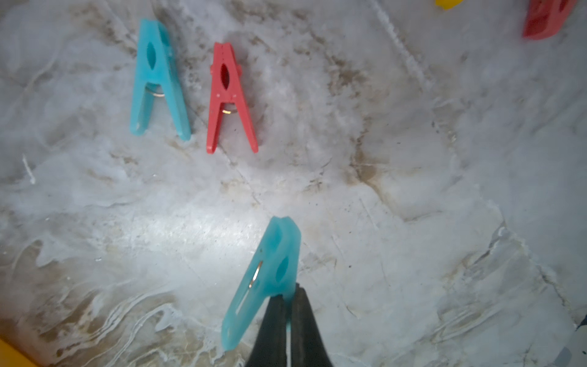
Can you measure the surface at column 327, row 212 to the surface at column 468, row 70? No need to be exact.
124 mm
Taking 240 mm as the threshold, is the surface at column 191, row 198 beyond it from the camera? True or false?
false
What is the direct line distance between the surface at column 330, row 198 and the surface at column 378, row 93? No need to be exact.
71 mm
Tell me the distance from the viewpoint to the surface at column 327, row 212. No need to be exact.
152 mm
